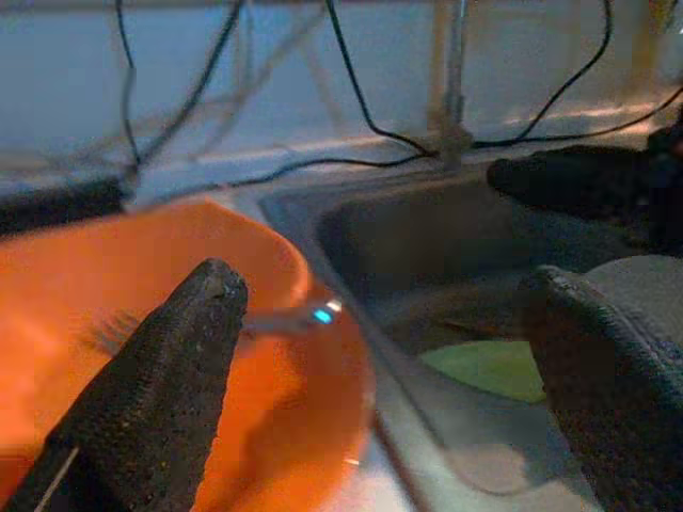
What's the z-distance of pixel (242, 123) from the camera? 50.8 cm
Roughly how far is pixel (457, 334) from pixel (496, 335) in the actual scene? 4.7 cm
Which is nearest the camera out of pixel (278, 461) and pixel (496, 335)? Pixel (278, 461)
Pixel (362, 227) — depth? 50.3 cm
